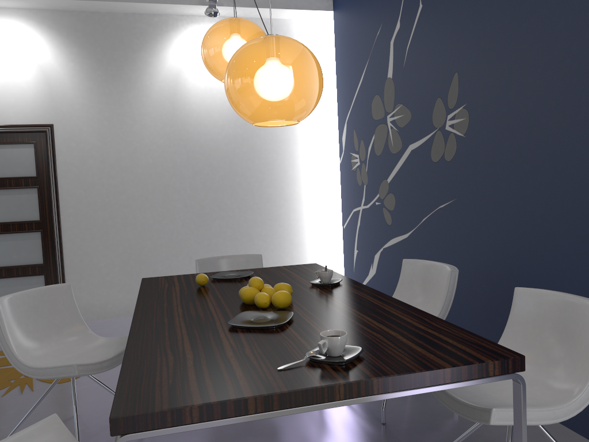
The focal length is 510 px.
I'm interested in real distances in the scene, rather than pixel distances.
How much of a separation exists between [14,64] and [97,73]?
78 cm

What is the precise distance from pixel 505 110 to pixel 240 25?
1.57m

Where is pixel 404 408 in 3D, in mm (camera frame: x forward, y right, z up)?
(2934, 630, -1077)

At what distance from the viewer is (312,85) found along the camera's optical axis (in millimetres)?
1738

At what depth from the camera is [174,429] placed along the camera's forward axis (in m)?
1.22

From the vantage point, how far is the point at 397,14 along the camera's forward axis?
4.14 metres

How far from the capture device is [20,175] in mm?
5182

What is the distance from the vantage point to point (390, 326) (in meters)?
1.83

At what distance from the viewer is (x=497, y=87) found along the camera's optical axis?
2.98 metres

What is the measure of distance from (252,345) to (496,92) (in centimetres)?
220

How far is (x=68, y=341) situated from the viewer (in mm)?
2848

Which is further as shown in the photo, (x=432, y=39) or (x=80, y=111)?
(x=80, y=111)

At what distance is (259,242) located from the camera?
19.0 feet

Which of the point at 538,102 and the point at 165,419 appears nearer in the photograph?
the point at 165,419

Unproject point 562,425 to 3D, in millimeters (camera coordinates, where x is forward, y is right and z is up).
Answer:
(2641, 1389, -1059)

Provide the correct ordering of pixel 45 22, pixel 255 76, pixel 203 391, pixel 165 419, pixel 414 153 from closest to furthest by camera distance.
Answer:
pixel 165 419 → pixel 203 391 → pixel 255 76 → pixel 414 153 → pixel 45 22

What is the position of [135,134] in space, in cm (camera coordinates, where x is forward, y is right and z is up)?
(540, -168, 92)

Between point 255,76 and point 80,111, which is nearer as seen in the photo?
point 255,76

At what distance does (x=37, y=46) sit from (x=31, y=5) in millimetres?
379

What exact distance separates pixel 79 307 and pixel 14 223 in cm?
108

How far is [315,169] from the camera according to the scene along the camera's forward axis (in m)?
5.93

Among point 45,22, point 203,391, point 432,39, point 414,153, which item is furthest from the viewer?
point 45,22

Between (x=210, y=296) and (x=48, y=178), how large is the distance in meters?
3.55
